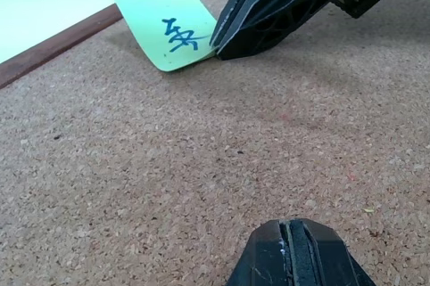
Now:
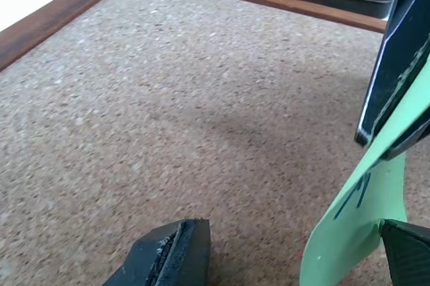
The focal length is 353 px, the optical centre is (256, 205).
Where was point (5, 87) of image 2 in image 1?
[118, 29]
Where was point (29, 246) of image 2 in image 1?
[114, 102]
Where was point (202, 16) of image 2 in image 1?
out of view
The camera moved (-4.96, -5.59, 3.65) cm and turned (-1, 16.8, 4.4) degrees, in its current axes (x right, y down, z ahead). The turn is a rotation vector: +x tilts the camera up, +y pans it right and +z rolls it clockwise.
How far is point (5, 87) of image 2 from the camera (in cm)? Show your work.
In image 1: (118, 29)
Lens distortion: small
Without the rotation = (118, 29) rotated by (1, -16.8, -4.4) degrees = (-41, 4)
Parallax in y = 4 - 87 = -83 px
Pixels from centre = 4 - 205 = -201 px
Depth = (focal length * move down - pixels from centre * move ahead) / parallax = (353 * (-5.59) - (-201) * 3.65) / (-83) = (-1973.27 - (-733.65)) / (-83) = -1239.62 / (-83) = 14.9 cm
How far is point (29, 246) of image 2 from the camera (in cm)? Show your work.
In image 1: (114, 102)
Lens distortion: small
Without the rotation = (114, 102) rotated by (1, -16.8, -4.4) degrees = (-38, 93)
Parallax in y = 93 - 246 = -153 px
Pixels from centre = 93 - 205 = -112 px
Depth = (focal length * move down - pixels from centre * move ahead) / parallax = (353 * (-5.59) - (-112) * 3.65) / (-153) = (-1973.27 - (-408.8)) / (-153) = -1564.47 / (-153) = 10.2 cm
